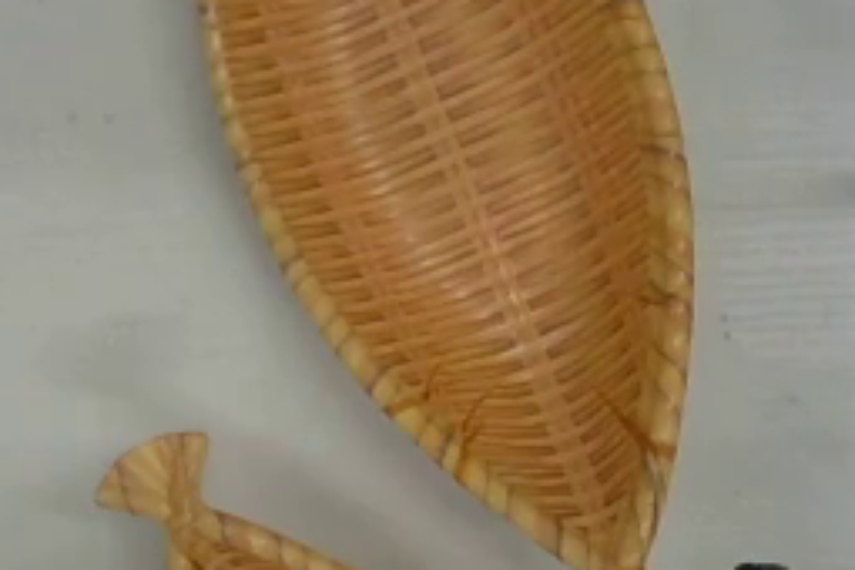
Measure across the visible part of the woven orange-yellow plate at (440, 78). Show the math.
Actual span ≈ 10.5 cm
Opposite edges: (256, 206), (663, 70)
Apparent span = √((663 − 256)² + (206 − 70)²) = 429 px
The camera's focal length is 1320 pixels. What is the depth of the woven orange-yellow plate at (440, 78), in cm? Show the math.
Distance = focal length × actual span ÷ apparent span = 1320 × 10.5 ÷ 429 = 32.3 cm
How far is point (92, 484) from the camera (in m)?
0.371
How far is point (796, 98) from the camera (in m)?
0.340
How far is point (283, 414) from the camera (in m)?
0.362
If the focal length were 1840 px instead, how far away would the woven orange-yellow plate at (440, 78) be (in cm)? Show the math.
Distance = focal length × actual span ÷ apparent span = 1840 × 10.5 ÷ 429 = 45.0 cm
